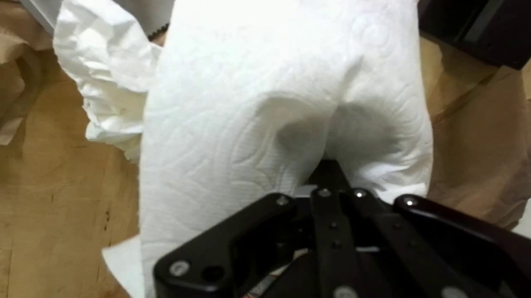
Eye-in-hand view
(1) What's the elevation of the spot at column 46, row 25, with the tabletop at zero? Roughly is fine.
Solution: 2 cm
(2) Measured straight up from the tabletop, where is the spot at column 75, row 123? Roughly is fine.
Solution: 0 cm
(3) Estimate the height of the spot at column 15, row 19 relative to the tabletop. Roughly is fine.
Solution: 2 cm
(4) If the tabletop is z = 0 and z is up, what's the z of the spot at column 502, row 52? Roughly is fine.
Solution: 4 cm
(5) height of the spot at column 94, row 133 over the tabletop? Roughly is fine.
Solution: 4 cm
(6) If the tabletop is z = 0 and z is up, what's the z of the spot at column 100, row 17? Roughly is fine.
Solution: 5 cm
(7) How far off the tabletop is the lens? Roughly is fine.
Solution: 21 cm
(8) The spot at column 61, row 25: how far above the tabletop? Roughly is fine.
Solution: 4 cm
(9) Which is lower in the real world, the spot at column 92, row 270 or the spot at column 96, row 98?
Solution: The spot at column 92, row 270
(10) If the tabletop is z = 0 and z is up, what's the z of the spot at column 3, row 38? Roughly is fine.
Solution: 2 cm
